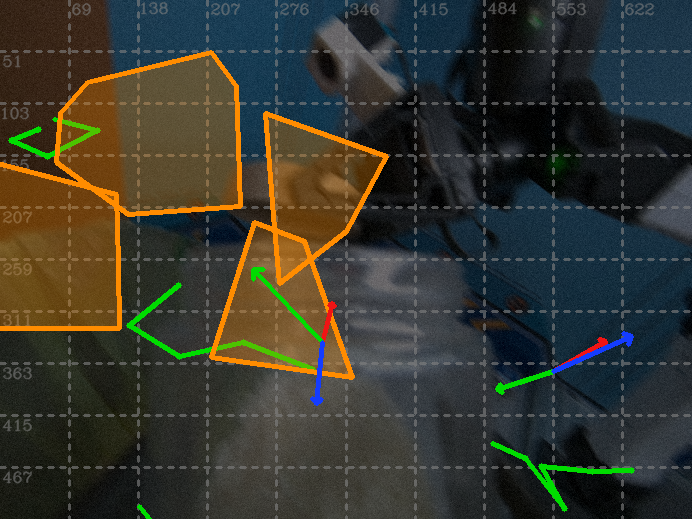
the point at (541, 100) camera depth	7.6 in
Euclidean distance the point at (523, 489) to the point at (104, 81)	22.0 in
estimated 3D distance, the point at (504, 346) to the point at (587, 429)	14.8 in
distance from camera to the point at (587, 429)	17.4 in
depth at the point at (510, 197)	9.0 in
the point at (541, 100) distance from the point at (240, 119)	21.6 in
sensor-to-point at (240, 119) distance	22.9 in
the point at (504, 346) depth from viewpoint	31.9 in
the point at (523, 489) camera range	2.6 in
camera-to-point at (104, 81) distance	14.6 in
